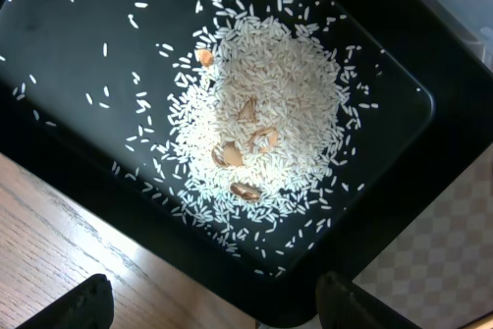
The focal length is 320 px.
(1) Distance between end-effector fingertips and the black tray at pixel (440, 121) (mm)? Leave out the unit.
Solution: 191
